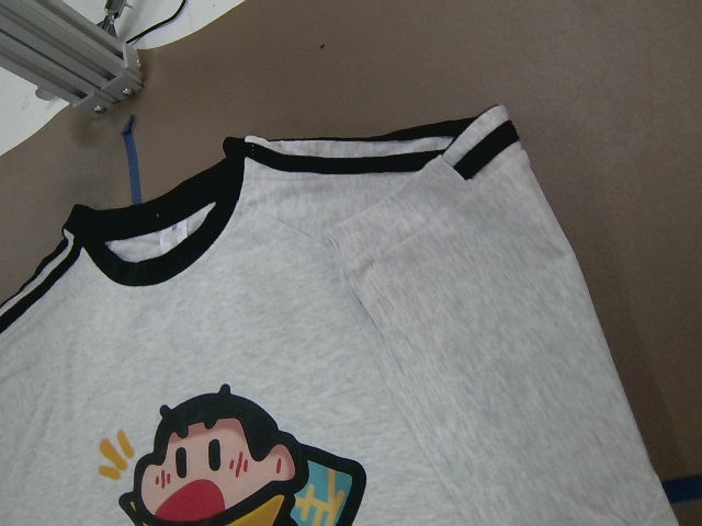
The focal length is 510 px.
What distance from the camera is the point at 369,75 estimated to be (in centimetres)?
34.5

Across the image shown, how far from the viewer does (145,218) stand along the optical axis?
40.1 centimetres

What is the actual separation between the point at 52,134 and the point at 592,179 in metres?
0.464

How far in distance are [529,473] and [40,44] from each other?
0.424 metres

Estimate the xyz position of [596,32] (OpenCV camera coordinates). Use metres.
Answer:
(0.139, -0.131, 0.288)

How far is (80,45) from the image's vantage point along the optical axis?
375 mm

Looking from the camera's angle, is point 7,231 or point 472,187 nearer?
point 472,187

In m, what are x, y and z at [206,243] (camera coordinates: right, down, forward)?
(-0.106, -0.013, 0.369)

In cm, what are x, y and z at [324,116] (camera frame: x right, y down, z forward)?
(-2.0, -10.1, 35.4)

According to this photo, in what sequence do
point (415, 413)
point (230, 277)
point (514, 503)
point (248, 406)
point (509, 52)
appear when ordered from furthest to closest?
point (230, 277) → point (248, 406) → point (509, 52) → point (415, 413) → point (514, 503)

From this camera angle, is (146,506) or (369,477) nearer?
(369,477)

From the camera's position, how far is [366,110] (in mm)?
341

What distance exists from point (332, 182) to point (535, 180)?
0.128 m

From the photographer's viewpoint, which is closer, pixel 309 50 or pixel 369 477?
pixel 369 477

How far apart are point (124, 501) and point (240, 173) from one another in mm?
244

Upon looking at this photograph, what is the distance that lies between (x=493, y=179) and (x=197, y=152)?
0.776ft

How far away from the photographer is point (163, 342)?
367 millimetres

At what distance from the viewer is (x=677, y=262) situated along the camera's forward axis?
0.247 m

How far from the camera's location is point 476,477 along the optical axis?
260 mm

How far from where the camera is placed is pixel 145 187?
0.411m

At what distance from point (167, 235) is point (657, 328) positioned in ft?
1.071

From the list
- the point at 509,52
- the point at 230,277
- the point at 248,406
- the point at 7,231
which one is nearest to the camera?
the point at 509,52

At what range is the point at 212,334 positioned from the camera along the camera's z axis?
1.154 ft
